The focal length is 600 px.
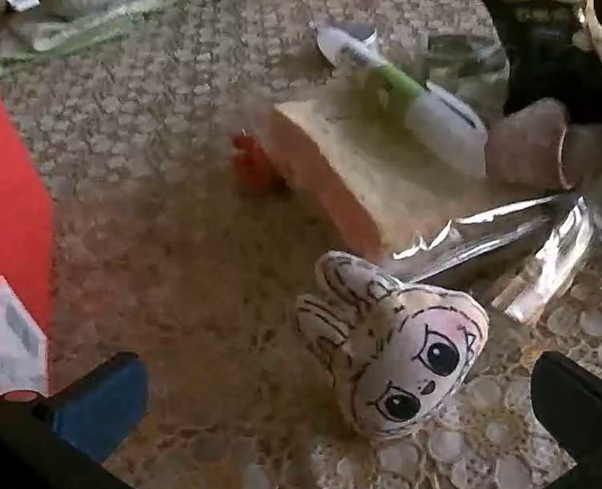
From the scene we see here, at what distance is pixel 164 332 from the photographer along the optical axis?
0.231m

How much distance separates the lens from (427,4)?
15.91 inches

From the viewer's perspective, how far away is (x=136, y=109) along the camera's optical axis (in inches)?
14.31

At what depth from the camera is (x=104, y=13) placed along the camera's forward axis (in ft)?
1.556

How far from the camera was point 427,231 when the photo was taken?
7.63 inches

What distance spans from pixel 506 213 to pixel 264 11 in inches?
12.18

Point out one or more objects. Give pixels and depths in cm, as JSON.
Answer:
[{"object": "barcode label", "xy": [18, 346], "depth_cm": 19.5}]

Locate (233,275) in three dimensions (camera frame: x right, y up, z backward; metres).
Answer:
(-0.028, -0.013, -0.247)

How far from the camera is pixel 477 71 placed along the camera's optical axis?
0.259 metres

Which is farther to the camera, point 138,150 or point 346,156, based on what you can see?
point 138,150

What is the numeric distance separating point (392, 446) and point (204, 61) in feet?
0.981

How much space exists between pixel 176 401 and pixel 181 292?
5.2 centimetres

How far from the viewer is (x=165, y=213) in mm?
284

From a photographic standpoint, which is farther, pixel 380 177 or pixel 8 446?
pixel 380 177

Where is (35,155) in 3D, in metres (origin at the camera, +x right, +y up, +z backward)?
(-0.166, 0.054, -0.348)

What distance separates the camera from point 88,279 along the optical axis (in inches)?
10.25

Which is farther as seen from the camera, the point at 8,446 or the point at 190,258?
the point at 190,258

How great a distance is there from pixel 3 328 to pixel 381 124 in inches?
6.46
